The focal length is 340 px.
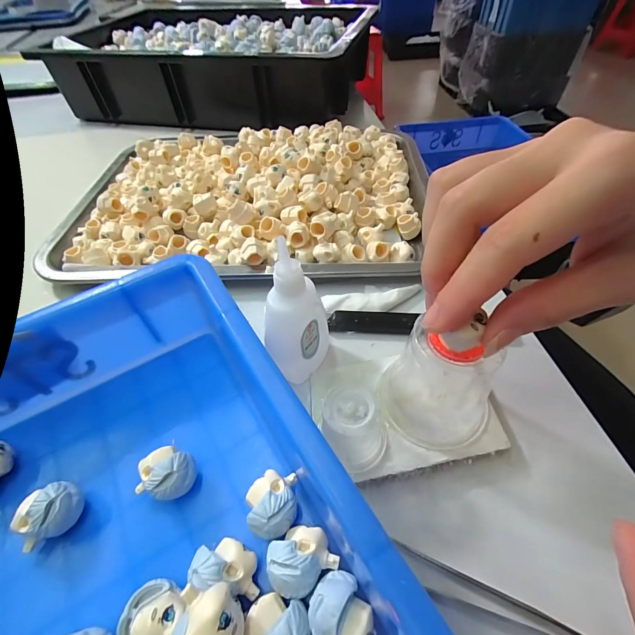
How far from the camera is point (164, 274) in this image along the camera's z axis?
201 millimetres

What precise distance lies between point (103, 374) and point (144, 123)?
1.514 feet

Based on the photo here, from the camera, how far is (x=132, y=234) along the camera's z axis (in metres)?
0.303

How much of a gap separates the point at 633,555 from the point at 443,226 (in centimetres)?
11.9

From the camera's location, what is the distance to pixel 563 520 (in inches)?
6.49

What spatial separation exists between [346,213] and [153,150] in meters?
0.242

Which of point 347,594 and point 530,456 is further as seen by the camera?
point 530,456

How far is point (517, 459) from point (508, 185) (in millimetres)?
143

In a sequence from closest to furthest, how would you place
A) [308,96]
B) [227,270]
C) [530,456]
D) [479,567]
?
[479,567] < [530,456] < [227,270] < [308,96]

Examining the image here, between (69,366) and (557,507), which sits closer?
(557,507)

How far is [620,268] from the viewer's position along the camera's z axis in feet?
0.393

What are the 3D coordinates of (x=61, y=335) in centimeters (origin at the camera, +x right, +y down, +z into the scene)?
(-14.4, 1.0, 19.0)

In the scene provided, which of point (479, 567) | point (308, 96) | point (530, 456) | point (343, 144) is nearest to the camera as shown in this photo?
point (479, 567)

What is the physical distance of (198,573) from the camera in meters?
0.136

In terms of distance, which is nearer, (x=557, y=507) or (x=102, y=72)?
(x=557, y=507)

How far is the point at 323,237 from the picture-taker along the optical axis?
0.272 metres

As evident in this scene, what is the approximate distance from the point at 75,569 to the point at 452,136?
87.4 cm

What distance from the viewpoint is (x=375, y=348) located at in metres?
0.236

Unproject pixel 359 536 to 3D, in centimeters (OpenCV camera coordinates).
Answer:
(1.4, 7.2, 11.2)

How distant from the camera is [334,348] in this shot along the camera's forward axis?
0.238 m

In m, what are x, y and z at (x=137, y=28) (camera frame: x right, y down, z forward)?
(-0.300, -0.480, 0.564)

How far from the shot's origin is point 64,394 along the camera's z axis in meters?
0.212

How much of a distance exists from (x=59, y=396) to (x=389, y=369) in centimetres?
20.7
